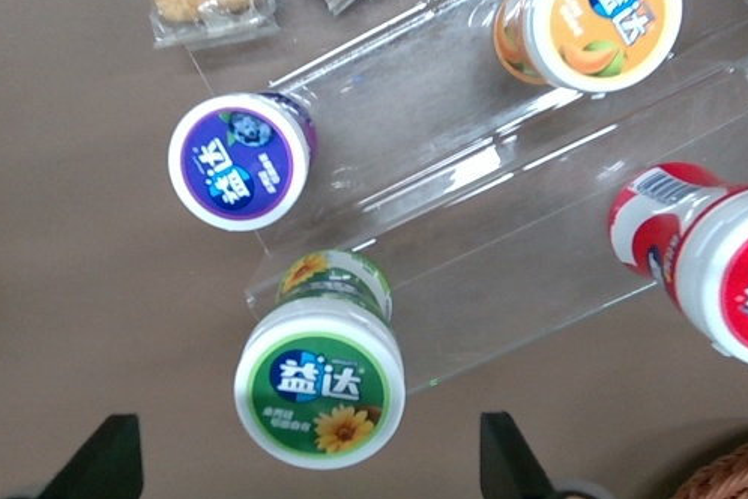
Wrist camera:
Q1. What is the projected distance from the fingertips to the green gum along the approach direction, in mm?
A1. 27 millimetres.

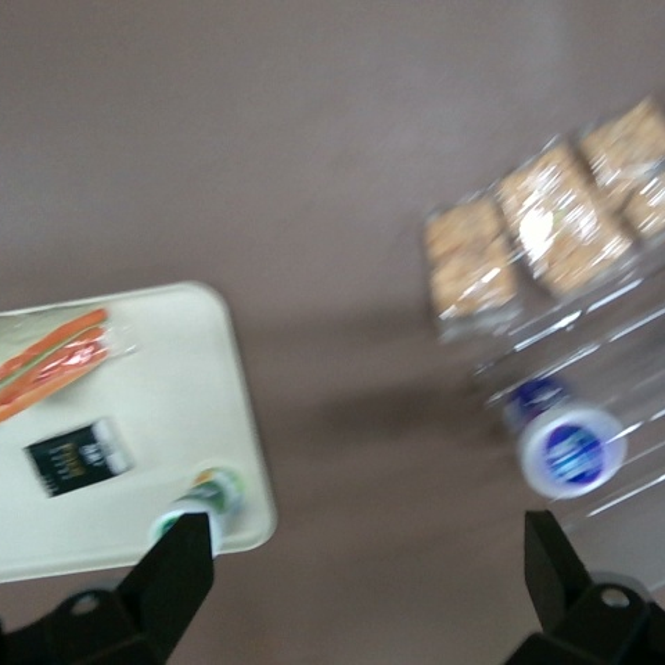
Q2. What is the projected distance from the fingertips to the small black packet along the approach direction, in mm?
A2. 316 millimetres.

